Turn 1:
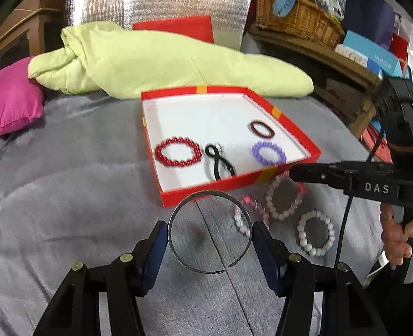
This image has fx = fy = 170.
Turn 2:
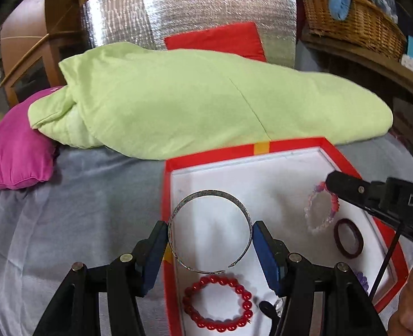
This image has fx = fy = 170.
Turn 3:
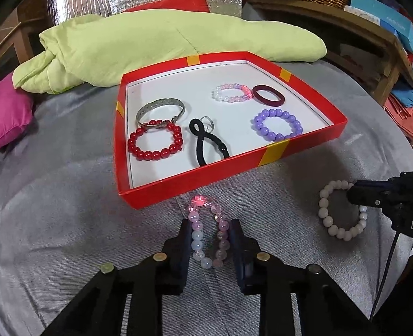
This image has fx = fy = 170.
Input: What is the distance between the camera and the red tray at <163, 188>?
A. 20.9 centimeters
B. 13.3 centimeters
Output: B. 13.3 centimeters
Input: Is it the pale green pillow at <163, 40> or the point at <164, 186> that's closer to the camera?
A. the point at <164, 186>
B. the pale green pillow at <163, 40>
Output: A. the point at <164, 186>
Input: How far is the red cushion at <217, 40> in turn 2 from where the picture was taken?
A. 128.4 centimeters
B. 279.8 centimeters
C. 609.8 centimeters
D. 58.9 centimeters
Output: D. 58.9 centimeters
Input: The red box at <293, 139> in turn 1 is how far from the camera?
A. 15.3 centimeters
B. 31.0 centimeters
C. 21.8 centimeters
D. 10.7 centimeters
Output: B. 31.0 centimeters
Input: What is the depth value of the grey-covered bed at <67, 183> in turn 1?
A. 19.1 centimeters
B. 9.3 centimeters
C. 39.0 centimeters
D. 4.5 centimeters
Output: A. 19.1 centimeters
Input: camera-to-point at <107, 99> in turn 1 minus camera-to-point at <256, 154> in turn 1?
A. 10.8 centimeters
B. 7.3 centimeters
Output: A. 10.8 centimeters
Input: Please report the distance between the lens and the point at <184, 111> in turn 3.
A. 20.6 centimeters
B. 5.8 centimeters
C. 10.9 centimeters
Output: A. 20.6 centimeters
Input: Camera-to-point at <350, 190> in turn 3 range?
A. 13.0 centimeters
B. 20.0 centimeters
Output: A. 13.0 centimeters
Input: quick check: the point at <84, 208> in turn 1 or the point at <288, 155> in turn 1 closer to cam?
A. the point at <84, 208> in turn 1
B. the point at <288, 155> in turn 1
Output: A. the point at <84, 208> in turn 1
